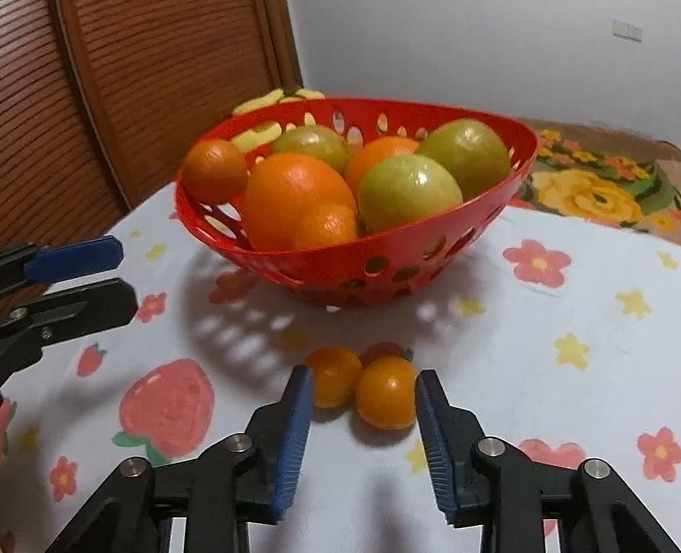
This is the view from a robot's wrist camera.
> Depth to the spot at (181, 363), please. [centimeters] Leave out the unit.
23.0
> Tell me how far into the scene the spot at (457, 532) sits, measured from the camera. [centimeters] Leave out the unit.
12.7
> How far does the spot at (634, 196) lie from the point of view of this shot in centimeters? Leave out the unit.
71.3
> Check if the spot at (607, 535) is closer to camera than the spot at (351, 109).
yes
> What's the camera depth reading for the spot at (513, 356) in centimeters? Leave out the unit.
19.2
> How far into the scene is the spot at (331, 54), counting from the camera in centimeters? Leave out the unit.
192.1
